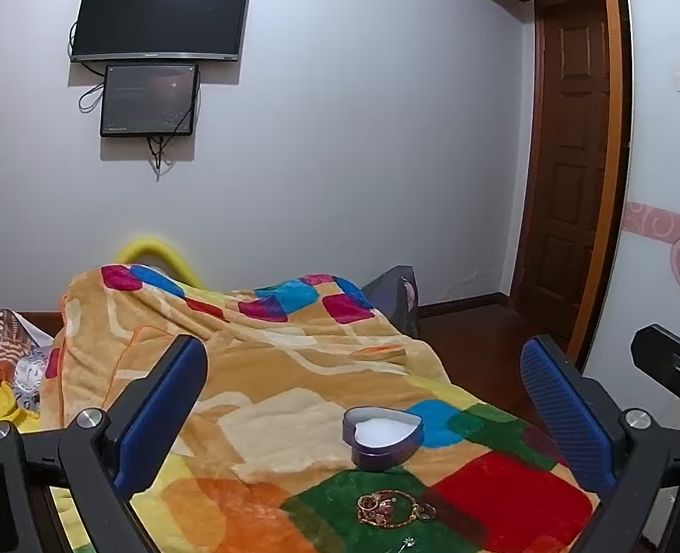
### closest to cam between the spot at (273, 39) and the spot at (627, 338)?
The spot at (627, 338)

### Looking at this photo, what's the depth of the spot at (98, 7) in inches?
About 38.1 in

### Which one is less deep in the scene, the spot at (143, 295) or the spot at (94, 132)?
The spot at (143, 295)

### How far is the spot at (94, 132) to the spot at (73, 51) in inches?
About 14.1 in

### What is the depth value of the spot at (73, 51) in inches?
About 39.5 in

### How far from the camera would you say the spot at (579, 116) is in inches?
About 63.4 in

